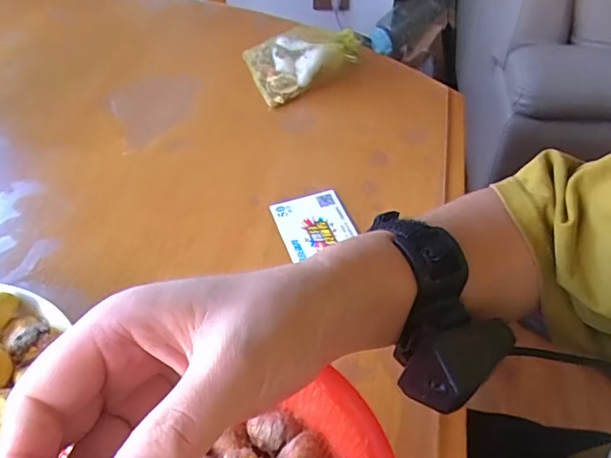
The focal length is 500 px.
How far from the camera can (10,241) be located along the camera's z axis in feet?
1.249

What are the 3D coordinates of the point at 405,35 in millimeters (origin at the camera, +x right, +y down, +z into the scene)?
(337, -653, 1690)

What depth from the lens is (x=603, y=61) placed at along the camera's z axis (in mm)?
885

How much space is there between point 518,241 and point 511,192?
1.49 inches

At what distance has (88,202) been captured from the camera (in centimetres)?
40.2

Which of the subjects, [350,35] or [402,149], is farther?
[350,35]

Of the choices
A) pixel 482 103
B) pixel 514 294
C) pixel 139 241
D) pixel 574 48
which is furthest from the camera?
pixel 482 103

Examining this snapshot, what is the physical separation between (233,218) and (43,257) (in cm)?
14.1

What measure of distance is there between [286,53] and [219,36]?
0.468ft

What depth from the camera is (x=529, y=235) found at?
0.301 m

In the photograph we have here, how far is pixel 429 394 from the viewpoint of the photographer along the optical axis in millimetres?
236

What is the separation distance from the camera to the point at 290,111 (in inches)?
18.90

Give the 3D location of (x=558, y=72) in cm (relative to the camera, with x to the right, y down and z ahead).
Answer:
(44.6, -27.6, 88.5)

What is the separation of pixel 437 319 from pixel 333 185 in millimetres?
180

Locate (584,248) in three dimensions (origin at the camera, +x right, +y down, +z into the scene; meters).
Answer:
(0.162, 0.011, 0.290)

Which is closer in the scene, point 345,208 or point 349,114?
point 345,208

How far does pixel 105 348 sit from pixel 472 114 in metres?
1.198

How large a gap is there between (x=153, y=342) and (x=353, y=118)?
1.134ft

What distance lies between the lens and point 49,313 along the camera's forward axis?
0.304 m

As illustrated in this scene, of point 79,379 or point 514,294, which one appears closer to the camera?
point 79,379

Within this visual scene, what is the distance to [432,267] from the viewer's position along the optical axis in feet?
0.820

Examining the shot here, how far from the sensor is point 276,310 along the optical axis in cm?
18.5

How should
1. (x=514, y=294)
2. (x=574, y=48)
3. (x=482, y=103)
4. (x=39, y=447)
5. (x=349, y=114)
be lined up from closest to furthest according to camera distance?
(x=39, y=447) < (x=514, y=294) < (x=349, y=114) < (x=574, y=48) < (x=482, y=103)
